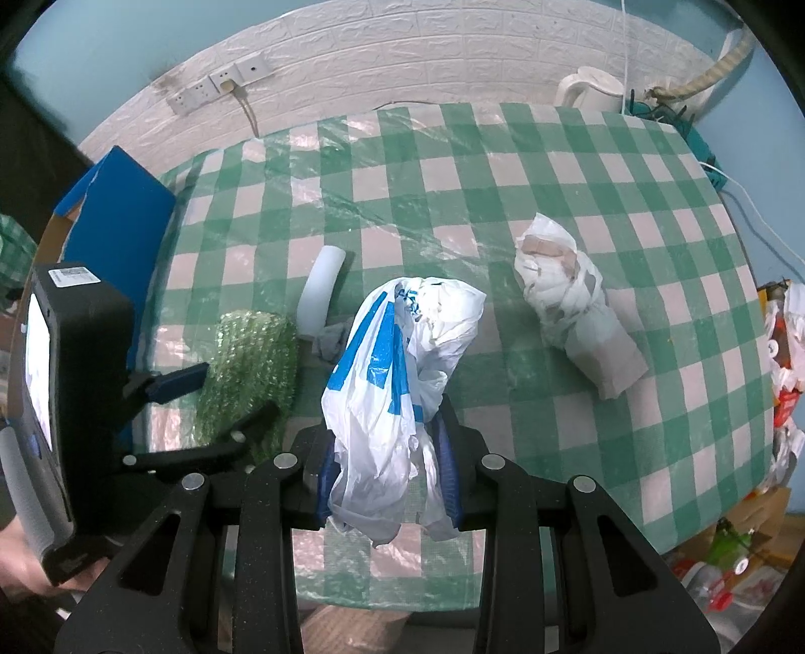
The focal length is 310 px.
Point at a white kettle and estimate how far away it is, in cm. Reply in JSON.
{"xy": [596, 98], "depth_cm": 41.5}
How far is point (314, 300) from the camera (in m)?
0.21
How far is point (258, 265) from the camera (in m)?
0.23
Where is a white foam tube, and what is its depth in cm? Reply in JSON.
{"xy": [314, 303], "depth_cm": 20.9}
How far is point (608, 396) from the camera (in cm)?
14.6
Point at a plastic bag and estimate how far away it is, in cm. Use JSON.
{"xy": [415, 328], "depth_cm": 10.0}
